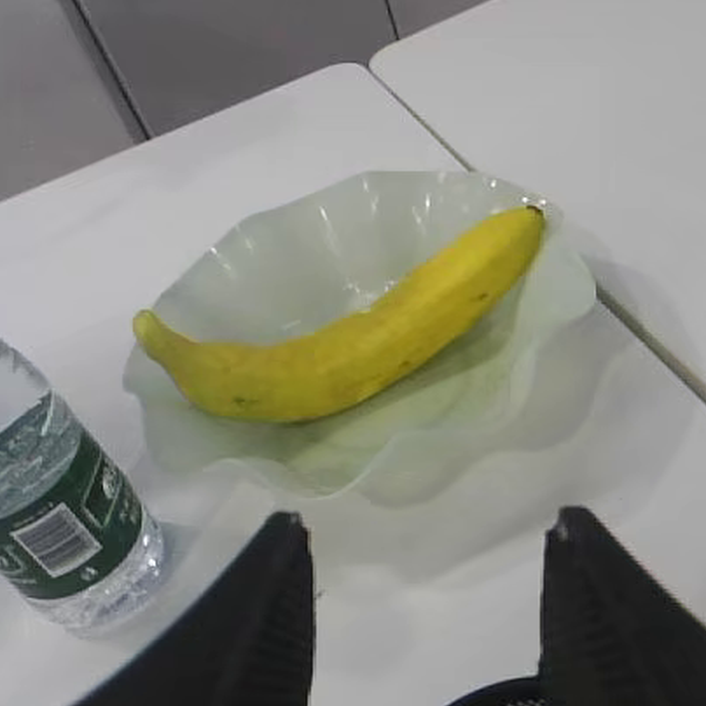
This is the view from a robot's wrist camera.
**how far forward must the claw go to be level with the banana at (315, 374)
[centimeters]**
26.7 cm

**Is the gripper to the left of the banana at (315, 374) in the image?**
no

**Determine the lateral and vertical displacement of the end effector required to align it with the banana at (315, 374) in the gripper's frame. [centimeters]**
4.6 cm to the left, 10.3 cm down

